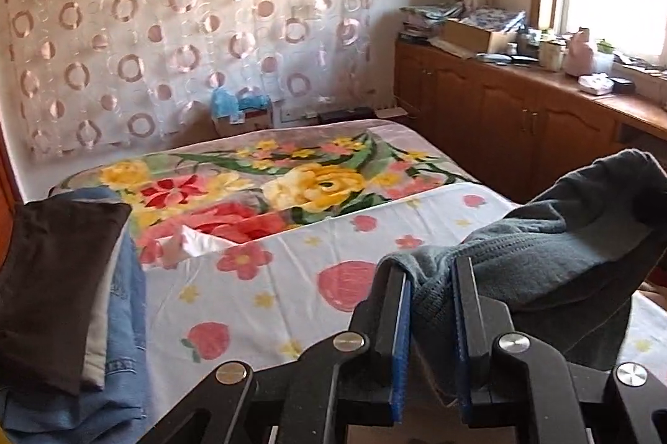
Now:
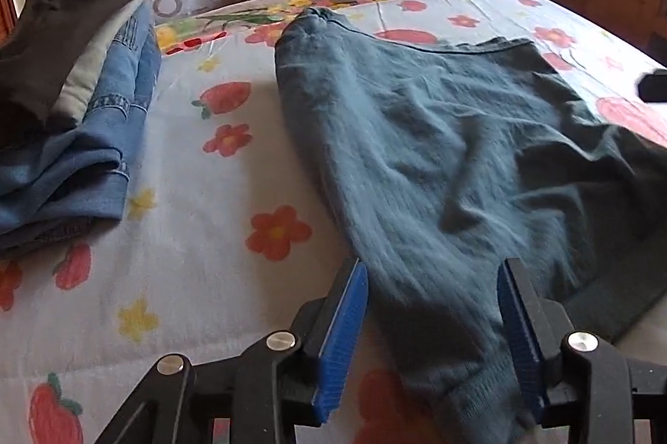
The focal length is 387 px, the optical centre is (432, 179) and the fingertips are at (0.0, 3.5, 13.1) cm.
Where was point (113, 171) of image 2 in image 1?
[136, 418]
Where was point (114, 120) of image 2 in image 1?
[129, 382]
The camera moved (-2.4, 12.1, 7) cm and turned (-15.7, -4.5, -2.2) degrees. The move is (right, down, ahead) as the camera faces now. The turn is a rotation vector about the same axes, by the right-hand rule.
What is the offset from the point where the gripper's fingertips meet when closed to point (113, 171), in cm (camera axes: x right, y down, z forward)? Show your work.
In image 1: (136, 418)
Lens distortion: too large to triangulate
Depth ≈ 17.4 cm
Right of the camera ≈ -19.2 cm
Down from the camera ≈ -0.5 cm
Offset = (right, down, depth) − fingertips = (-19.2, -0.5, 17.4) − (0.0, 3.5, 13.1) = (-19.2, -4.0, 4.3) cm
Is that point where the fingertips would close? no
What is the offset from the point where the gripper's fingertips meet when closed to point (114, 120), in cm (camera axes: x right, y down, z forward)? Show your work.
In image 1: (129, 382)
Lens distortion: too large to triangulate
Depth ≈ 17.3 cm
Right of the camera ≈ -19.3 cm
Down from the camera ≈ -3.6 cm
Offset = (right, down, depth) − fingertips = (-19.3, -3.6, 17.3) − (0.0, 3.5, 13.1) = (-19.3, -7.1, 4.2) cm
Is that point where the fingertips would close? no
